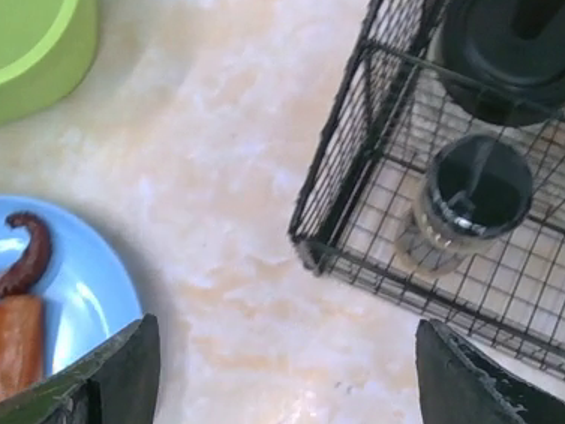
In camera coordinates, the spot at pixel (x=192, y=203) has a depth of 16.1in.
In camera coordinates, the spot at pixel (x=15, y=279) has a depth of 15.3in.
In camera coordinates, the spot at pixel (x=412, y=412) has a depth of 14.1in.
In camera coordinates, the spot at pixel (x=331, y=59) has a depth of 16.6in.
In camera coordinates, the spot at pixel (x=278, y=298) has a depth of 15.2in.
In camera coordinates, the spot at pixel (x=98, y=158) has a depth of 16.8in.
